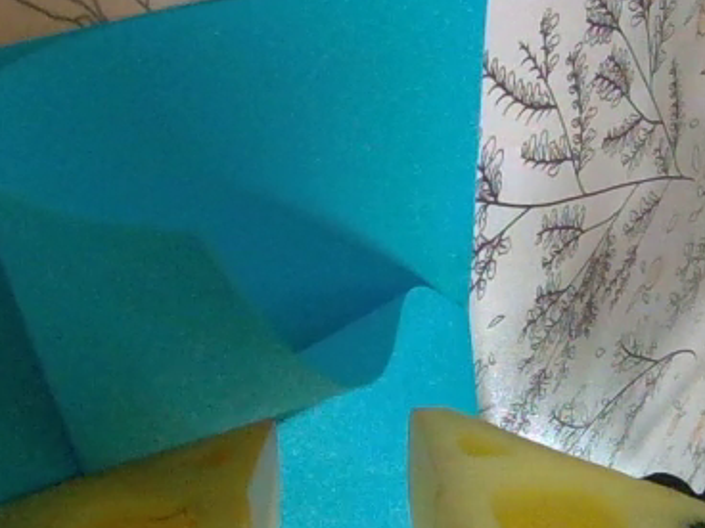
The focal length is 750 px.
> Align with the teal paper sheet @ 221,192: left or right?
I'm going with left.
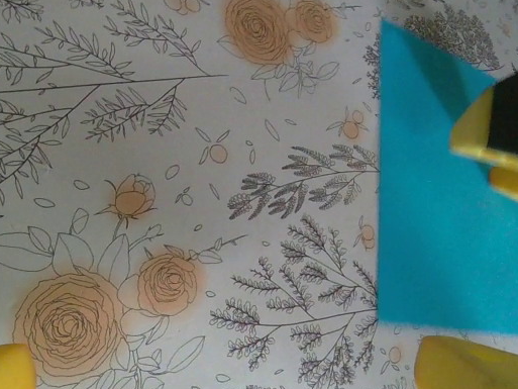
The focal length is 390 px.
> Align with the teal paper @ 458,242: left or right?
I'm going with right.
